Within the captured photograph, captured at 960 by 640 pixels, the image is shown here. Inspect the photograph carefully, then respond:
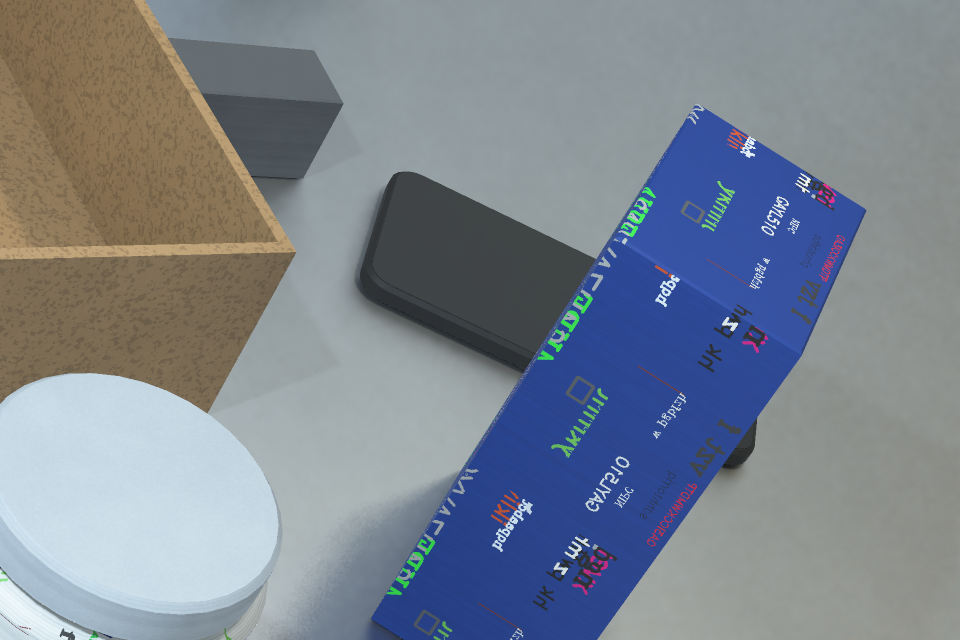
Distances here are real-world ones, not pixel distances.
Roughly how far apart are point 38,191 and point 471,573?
21.4cm

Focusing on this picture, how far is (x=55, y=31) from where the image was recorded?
0.959 meters

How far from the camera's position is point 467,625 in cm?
85.6

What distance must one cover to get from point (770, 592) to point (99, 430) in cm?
34.3

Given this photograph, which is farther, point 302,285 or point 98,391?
point 302,285

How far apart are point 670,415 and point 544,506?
0.178ft

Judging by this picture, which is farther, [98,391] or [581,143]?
[581,143]

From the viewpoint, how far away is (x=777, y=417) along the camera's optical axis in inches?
41.24

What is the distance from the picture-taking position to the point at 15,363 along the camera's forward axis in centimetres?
83.4

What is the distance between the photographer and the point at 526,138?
111.0 centimetres

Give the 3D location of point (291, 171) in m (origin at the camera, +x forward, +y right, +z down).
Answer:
(1.015, -0.069, -0.054)

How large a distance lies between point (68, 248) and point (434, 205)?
24.4 centimetres

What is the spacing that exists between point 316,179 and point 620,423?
0.849ft

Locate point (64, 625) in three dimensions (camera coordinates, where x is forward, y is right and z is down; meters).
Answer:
(0.665, -0.099, 0.073)

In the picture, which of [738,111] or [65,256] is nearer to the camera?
[65,256]

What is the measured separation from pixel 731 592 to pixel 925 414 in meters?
0.172

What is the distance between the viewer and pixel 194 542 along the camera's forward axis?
0.681 meters

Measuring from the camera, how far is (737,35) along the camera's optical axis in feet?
4.102

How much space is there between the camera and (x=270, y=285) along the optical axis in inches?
34.12

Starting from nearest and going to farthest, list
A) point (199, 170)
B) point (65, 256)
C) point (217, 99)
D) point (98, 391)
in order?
point (98, 391) → point (65, 256) → point (199, 170) → point (217, 99)

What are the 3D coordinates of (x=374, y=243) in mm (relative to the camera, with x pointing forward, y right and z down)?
(1000, -38, -28)

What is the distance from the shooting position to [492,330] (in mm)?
992

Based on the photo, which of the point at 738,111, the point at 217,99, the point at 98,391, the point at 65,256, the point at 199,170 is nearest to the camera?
the point at 98,391
